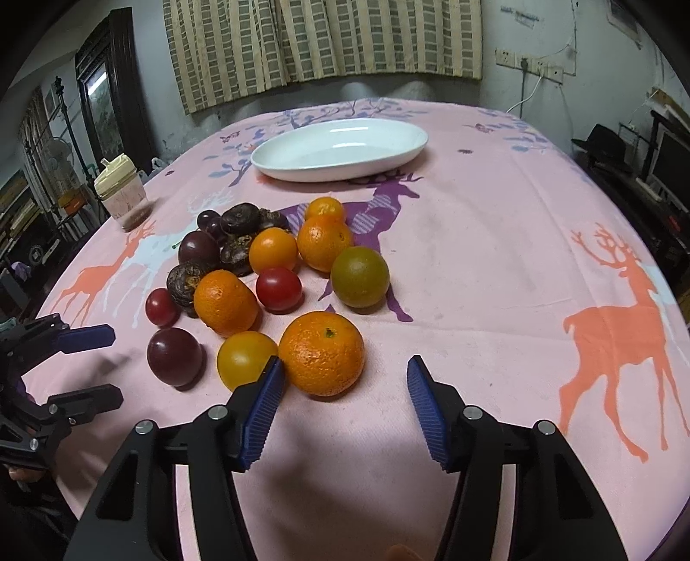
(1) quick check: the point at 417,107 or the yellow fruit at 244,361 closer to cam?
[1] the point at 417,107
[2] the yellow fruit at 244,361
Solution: [2]
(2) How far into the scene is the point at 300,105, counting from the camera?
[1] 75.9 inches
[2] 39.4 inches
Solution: [2]
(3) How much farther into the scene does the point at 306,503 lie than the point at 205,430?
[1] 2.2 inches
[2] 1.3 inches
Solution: [2]
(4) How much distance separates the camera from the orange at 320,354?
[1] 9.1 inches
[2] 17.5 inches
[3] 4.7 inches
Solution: [3]
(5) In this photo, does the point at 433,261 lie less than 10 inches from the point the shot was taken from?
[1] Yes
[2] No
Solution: [1]
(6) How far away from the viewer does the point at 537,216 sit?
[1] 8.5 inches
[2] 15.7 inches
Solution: [1]
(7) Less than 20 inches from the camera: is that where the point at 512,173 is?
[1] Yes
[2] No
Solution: [1]
